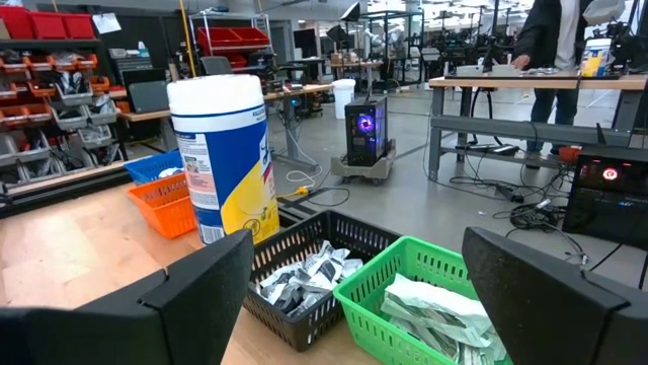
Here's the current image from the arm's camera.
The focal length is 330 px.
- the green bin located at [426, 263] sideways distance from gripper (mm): right: 87
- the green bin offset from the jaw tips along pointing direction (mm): 173
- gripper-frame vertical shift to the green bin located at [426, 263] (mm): down: 127
